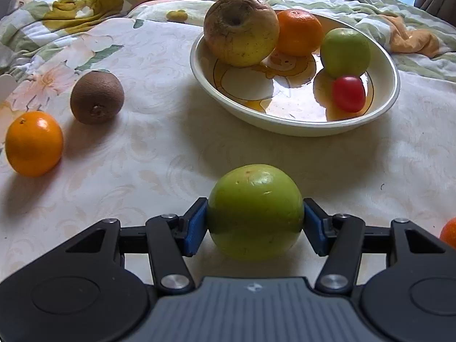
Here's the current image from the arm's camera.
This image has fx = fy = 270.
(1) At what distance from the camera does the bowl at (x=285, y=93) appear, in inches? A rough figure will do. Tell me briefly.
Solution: I'd say 9 inches.
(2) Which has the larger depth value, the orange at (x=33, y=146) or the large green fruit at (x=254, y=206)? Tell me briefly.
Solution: The orange, it's more distant.
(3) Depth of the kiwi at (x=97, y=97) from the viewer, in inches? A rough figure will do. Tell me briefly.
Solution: About 8 inches.
